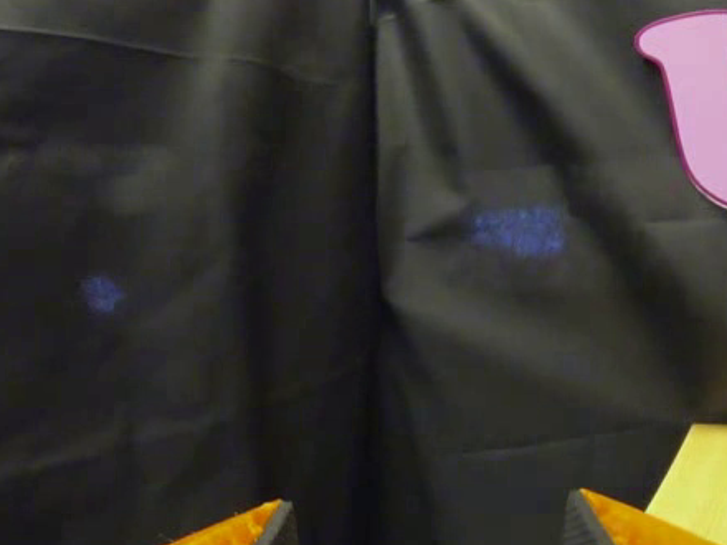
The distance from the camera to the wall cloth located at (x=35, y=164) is 34.7 centimetres.
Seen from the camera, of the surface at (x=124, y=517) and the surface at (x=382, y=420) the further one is the surface at (x=382, y=420).
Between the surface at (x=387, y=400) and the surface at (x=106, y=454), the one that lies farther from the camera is the surface at (x=387, y=400).
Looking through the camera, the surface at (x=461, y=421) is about 72.4 centimetres away.
